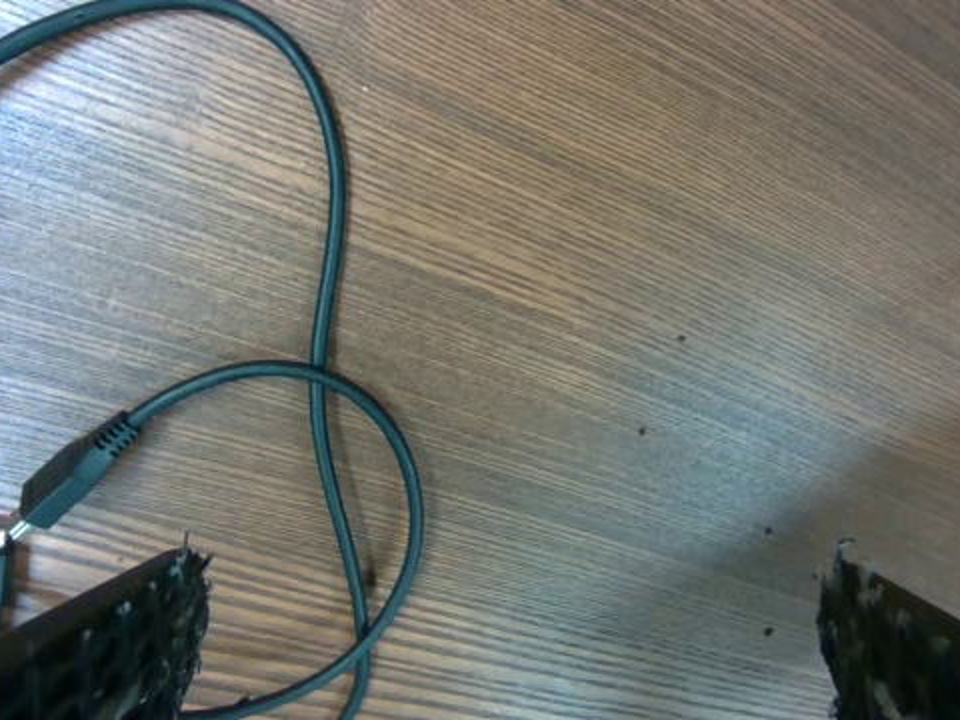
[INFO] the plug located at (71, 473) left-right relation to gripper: left
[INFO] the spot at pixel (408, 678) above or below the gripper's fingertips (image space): below
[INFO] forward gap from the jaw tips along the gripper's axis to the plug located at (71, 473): 9.9 cm
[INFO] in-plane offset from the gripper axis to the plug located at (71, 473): left by 14.5 cm; down by 5.1 cm
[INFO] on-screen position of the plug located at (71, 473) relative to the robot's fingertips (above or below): above
